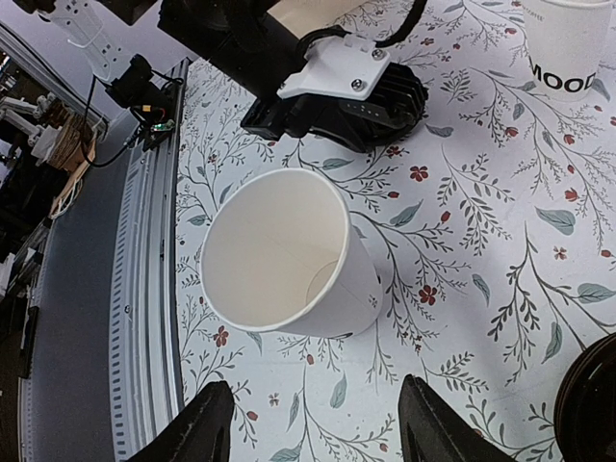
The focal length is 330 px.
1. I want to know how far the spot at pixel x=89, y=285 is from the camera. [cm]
Around 44.1 centimeters.
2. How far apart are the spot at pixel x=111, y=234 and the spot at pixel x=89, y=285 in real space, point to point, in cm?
Around 9.1 centimeters.
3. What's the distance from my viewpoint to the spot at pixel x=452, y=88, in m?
Around 0.288 meters.
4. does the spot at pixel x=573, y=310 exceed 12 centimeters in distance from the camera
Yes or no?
Yes.
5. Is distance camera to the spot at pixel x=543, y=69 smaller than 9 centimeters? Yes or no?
No.
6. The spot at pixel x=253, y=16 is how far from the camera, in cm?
Around 15.4 centimeters.
